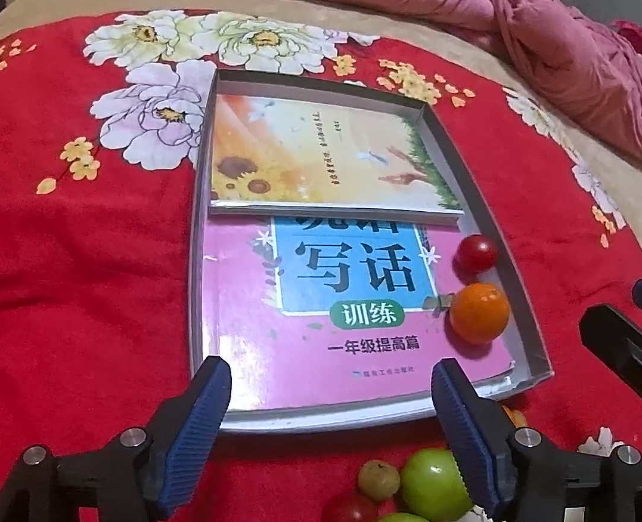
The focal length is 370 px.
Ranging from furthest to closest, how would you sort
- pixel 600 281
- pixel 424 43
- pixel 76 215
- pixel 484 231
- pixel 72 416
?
pixel 424 43
pixel 600 281
pixel 484 231
pixel 76 215
pixel 72 416

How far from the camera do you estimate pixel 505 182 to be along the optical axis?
35.2 cm

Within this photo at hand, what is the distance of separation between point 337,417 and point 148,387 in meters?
0.10

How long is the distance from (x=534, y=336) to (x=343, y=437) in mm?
152

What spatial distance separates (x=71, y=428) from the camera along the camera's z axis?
5.73 inches

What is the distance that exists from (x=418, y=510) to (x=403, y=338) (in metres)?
0.11

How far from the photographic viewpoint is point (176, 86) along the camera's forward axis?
0.996 ft

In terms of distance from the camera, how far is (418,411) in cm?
18.2

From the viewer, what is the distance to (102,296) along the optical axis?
0.649 ft

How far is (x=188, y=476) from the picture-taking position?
0.245 ft

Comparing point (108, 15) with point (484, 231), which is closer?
point (484, 231)

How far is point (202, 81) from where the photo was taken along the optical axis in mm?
319

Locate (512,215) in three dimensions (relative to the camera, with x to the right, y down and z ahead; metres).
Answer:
(0.190, -0.046, 0.328)

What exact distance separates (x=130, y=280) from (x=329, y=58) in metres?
0.34

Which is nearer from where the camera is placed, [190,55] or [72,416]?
[72,416]

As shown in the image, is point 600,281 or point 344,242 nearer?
point 344,242

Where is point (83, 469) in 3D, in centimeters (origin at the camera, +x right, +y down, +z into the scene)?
(-5.6, 4.8, 6.2)

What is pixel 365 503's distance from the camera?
159 millimetres

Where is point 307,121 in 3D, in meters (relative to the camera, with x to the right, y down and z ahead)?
(-0.013, -0.125, 0.314)

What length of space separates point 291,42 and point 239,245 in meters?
0.31

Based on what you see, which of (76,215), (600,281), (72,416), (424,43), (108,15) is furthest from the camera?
(424,43)

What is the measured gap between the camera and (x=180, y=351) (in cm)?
19.1

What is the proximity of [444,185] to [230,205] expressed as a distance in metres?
0.19
